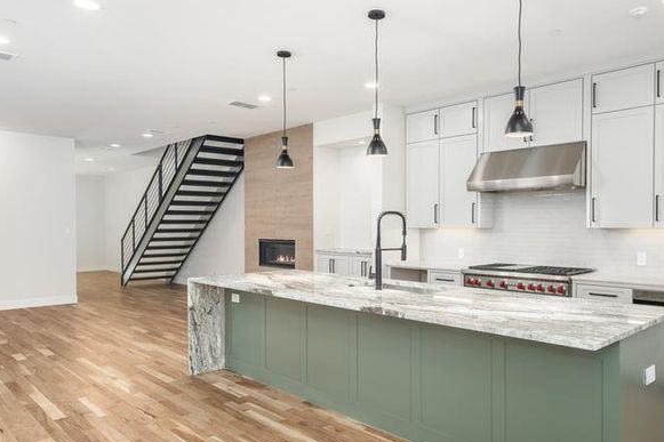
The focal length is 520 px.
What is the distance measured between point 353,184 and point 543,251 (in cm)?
323

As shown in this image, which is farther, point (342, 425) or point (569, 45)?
point (569, 45)

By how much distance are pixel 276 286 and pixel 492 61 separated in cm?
289

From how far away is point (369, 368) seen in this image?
3506 millimetres

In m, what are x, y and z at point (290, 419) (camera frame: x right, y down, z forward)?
(-0.28, 1.42, 3.68)

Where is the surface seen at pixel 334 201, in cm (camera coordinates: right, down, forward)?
(6, -28, 802)

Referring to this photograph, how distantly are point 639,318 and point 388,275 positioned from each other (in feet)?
13.3

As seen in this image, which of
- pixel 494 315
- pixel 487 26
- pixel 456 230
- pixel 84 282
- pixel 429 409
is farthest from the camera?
pixel 84 282

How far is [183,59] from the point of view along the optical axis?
5127 millimetres

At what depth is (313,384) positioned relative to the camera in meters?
4.00

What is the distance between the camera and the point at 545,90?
205 inches

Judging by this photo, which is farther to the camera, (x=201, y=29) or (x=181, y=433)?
(x=201, y=29)

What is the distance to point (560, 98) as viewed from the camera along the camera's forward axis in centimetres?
509

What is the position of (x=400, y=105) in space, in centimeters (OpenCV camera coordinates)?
(89, -146, 670)

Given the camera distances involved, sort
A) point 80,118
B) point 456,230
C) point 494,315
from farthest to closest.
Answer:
1. point 80,118
2. point 456,230
3. point 494,315

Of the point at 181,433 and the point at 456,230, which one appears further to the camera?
the point at 456,230

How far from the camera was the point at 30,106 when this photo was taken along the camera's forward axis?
715 cm

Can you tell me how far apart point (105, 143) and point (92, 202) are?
654 centimetres

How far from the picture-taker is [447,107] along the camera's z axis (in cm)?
625

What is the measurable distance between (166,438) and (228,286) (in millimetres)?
1236

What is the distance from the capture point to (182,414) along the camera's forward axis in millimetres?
3883

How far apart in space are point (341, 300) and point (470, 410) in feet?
3.36

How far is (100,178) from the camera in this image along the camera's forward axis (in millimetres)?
16197
